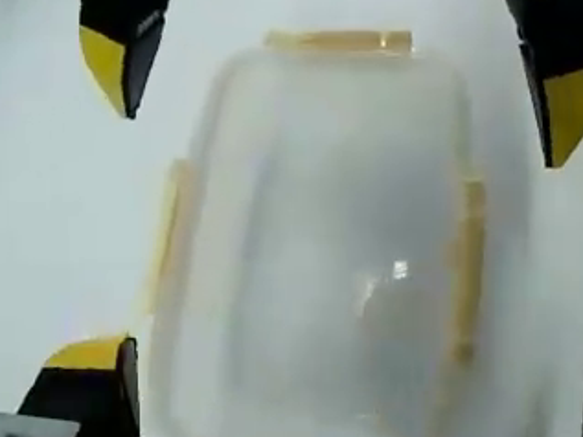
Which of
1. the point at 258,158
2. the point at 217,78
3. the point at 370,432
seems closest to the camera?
the point at 370,432

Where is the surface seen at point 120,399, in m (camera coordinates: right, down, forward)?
(-0.041, 0.042, 0.077)

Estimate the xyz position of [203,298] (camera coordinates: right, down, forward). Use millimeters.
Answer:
(-51, 45, 215)

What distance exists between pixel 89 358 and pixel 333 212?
0.145 m

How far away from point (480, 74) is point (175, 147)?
0.641ft

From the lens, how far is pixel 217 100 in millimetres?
242

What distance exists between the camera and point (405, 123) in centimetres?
20.4

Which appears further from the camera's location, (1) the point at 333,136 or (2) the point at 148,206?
(2) the point at 148,206

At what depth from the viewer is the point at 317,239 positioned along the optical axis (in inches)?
8.01

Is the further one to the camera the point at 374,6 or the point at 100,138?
the point at 100,138

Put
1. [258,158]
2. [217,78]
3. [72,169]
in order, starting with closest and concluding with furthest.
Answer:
1. [258,158]
2. [217,78]
3. [72,169]

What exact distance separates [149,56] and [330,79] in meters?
0.130

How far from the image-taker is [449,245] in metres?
0.184

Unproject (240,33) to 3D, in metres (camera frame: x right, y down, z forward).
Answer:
(-0.041, -0.127, 0.252)

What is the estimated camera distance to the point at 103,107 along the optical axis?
0.274m

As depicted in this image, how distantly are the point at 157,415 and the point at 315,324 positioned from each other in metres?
0.119

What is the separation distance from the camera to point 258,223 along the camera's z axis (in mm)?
215

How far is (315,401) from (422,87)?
7.20 inches

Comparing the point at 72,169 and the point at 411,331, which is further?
the point at 72,169

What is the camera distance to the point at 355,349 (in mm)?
186

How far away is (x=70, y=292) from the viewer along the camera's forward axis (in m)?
0.245

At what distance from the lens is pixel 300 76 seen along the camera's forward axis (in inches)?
9.03

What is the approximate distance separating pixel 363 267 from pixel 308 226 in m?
0.036
